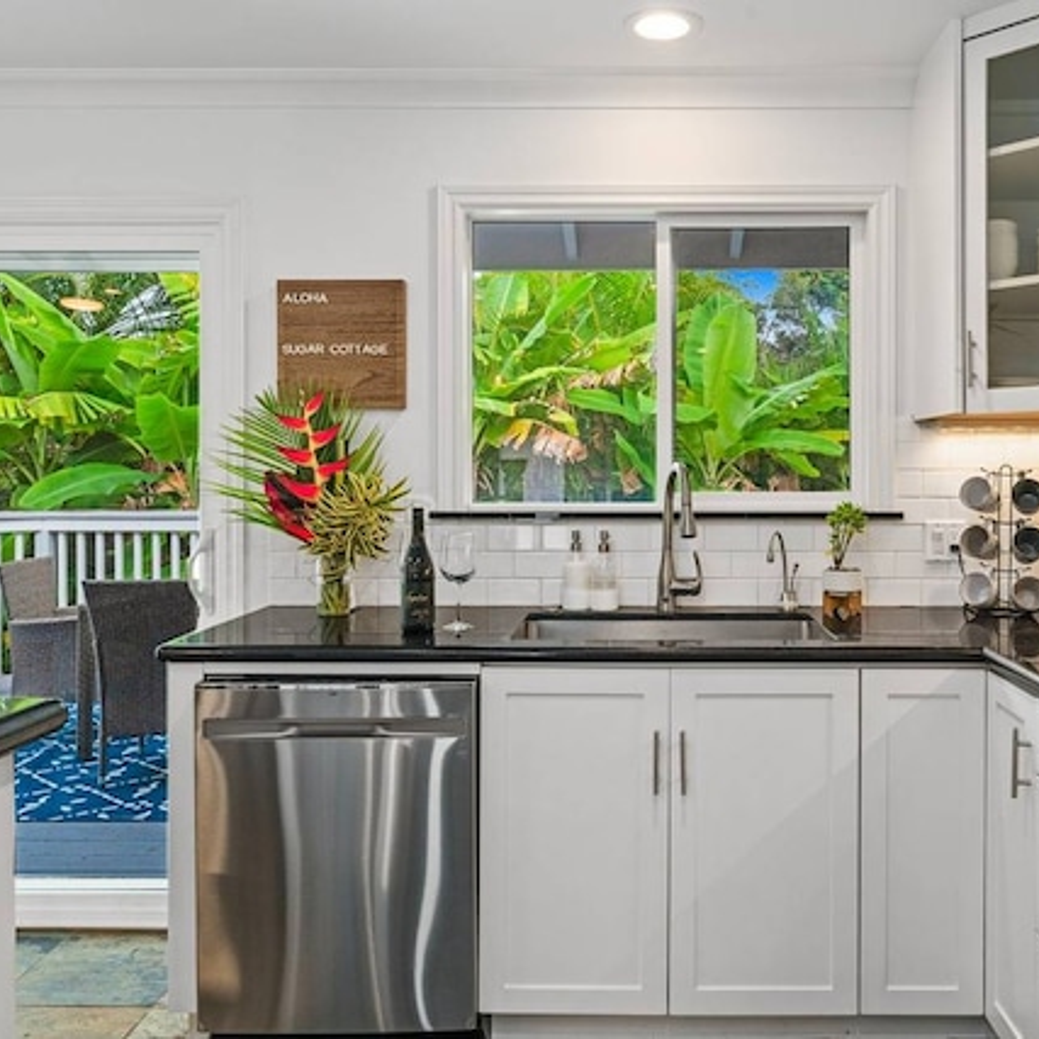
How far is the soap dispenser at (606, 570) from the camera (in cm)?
294.3
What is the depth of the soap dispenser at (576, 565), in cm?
294.1
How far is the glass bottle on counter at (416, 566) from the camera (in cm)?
263.7
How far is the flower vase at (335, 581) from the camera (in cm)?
289.6
